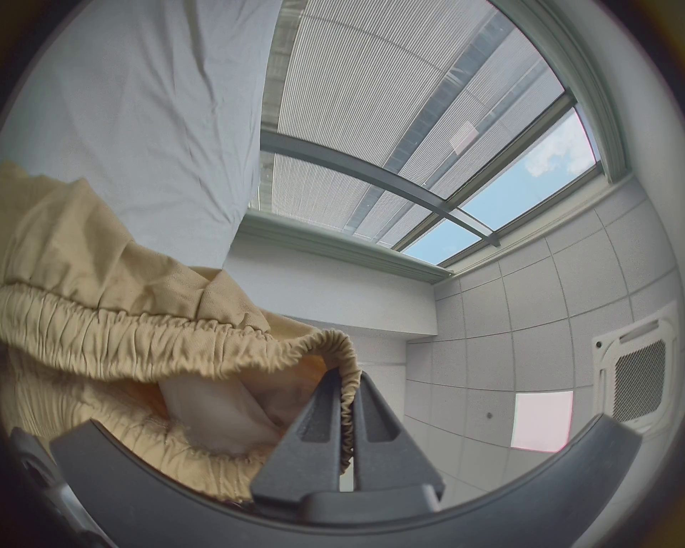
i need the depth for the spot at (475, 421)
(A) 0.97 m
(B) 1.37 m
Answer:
(B)
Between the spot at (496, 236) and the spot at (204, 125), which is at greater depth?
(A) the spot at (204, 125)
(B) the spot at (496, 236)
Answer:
(B)
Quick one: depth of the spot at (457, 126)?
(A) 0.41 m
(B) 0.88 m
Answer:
(B)
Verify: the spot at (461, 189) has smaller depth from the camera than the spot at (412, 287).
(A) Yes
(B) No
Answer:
(A)
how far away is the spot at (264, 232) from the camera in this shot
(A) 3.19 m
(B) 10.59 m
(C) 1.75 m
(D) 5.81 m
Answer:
(C)
